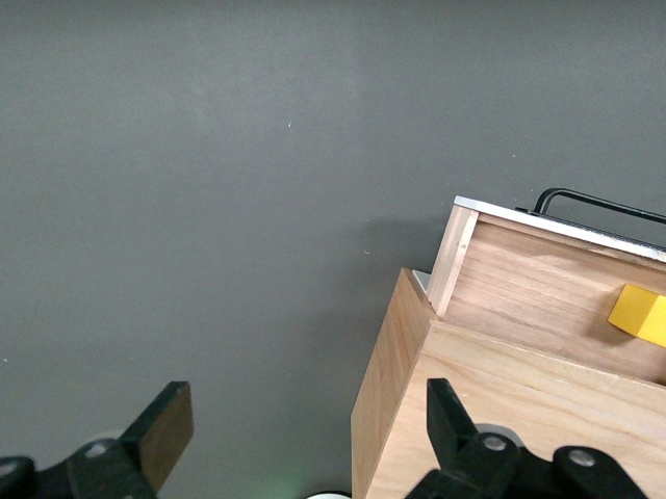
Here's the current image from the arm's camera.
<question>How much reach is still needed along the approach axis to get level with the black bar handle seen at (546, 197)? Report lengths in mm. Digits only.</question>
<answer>256</answer>
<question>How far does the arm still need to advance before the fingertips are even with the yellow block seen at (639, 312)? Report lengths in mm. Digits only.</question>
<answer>245</answer>
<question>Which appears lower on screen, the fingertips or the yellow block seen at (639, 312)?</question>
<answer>The fingertips</answer>
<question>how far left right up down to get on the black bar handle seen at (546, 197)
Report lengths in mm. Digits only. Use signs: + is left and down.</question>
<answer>[-226, -99]</answer>
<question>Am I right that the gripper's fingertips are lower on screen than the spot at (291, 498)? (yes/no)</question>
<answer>No</answer>
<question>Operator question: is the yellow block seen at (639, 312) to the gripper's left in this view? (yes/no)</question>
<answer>No</answer>
